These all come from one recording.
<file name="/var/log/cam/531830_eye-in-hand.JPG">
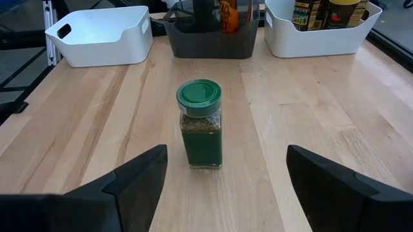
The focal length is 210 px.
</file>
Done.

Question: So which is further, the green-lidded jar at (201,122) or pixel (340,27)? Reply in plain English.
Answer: That would be pixel (340,27).

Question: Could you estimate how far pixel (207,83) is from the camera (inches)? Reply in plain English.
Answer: Pixel (207,83) sits about 8.4 inches away.

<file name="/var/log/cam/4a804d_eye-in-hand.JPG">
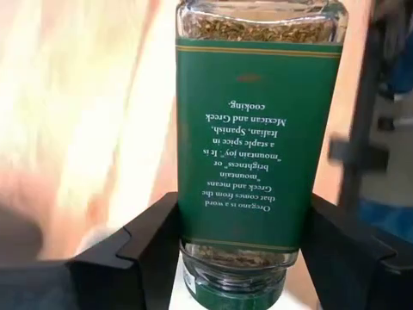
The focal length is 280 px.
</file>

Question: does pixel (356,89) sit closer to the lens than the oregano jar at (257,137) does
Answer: No.

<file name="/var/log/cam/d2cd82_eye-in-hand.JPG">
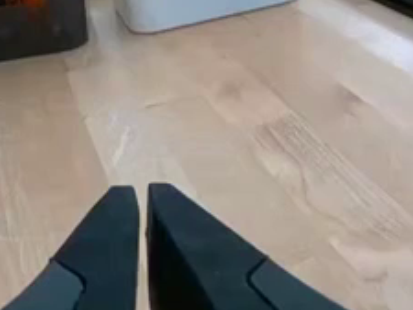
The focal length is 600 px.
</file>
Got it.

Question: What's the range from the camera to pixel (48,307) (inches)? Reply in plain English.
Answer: It's 2.5 inches away.

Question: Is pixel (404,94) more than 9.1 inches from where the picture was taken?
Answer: Yes.

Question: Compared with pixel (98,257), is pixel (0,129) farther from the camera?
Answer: Yes.

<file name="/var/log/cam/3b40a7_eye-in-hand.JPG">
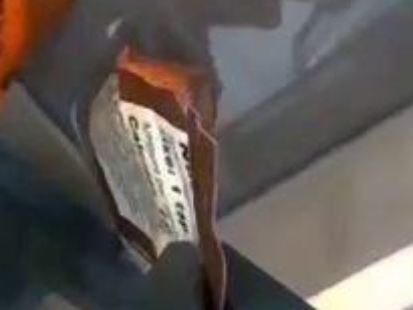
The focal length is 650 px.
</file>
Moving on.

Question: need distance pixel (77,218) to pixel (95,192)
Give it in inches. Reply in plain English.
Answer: Somewhere around 0.4 inches.

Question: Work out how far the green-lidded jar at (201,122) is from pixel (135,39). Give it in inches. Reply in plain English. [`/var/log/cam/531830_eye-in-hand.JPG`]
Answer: Roughly 12.3 inches in a straight line.

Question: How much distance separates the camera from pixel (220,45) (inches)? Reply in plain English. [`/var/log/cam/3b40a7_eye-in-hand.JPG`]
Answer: I'd say 7.7 inches.

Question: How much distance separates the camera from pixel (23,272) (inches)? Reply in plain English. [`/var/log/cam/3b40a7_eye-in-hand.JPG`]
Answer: 7.8 inches or so.

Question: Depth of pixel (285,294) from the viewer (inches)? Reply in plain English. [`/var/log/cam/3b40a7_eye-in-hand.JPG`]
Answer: Its depth is about 3.3 inches.

